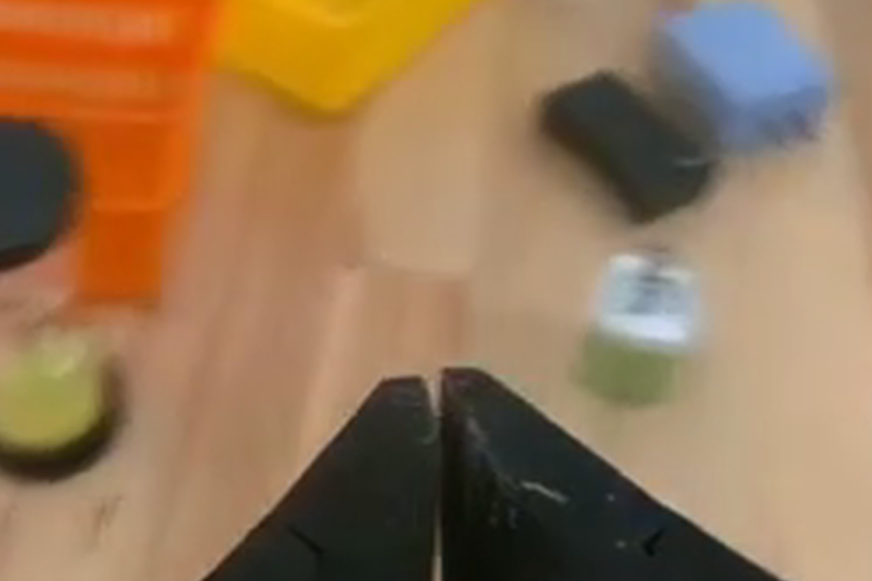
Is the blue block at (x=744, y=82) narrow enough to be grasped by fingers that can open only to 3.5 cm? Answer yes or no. No.
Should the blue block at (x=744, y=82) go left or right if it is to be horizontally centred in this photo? Left.
